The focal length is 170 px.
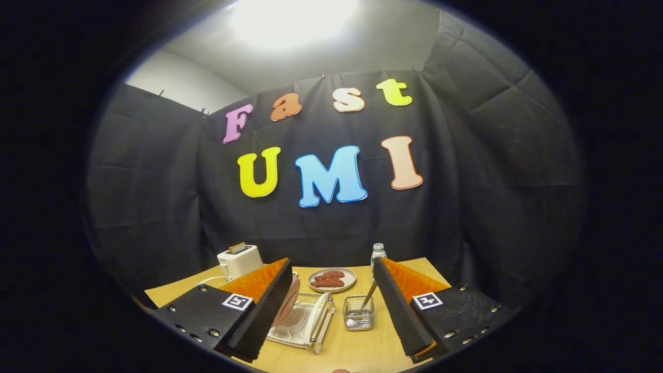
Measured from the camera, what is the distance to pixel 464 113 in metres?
0.603

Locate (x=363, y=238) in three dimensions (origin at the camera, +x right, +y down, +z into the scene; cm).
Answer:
(13.3, 25.8, 80.9)

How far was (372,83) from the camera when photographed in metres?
0.941

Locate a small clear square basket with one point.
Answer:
(358, 314)

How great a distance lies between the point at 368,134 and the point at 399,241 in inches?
26.47

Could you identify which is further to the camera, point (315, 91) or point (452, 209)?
point (315, 91)

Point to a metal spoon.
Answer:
[369,295]

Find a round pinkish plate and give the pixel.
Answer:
(290, 303)

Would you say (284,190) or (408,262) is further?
(284,190)

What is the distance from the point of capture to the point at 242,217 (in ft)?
3.068

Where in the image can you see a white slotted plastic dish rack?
(305, 324)

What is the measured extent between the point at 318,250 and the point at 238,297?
828 millimetres

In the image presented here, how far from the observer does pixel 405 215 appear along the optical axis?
792 millimetres

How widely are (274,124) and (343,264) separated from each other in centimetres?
108.7

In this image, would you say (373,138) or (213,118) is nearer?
(373,138)

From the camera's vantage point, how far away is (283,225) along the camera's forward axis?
893 mm

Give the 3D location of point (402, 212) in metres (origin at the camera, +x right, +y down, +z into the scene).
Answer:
(0.330, 0.111, 0.797)

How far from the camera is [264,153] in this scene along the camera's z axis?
981mm

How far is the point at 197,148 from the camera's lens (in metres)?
1.009

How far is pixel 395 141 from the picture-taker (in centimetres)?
85.2

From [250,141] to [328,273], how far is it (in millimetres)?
1049
